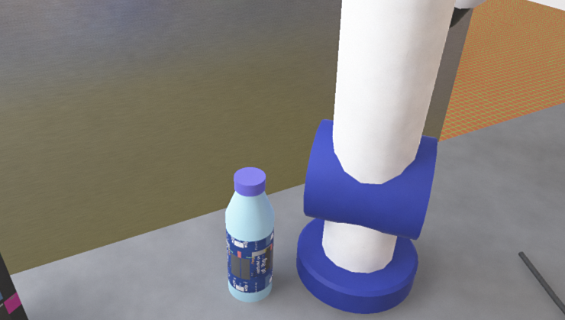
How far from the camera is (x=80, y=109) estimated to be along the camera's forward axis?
78.2cm

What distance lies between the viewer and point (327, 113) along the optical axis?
1.07m

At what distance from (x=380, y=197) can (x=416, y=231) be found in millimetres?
49

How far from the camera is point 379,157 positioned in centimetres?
39.9

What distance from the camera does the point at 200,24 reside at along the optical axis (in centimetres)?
81.3

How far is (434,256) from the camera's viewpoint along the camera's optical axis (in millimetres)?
568

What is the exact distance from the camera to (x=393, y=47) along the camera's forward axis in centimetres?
32.3

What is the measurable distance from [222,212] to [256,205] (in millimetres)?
194

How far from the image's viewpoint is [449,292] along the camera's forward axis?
1.714ft

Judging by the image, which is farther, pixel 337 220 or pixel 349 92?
pixel 337 220

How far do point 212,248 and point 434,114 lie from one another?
0.90m

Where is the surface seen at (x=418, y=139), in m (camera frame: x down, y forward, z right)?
(-0.018, 0.404, 0.118)

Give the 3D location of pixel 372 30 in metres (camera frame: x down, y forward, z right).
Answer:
(-0.089, 0.321, 0.063)

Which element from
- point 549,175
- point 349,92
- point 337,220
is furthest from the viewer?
point 549,175

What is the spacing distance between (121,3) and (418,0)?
22.50 inches

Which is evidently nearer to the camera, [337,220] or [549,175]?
[337,220]

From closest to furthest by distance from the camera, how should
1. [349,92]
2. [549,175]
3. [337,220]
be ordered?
1. [349,92]
2. [337,220]
3. [549,175]

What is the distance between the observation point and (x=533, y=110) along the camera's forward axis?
2.63 m

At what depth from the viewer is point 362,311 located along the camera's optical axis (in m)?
0.49

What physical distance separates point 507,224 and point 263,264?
0.35 metres

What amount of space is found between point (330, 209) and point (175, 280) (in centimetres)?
20.4

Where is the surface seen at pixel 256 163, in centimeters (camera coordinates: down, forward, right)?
(0.9, 104.5, -5.8)
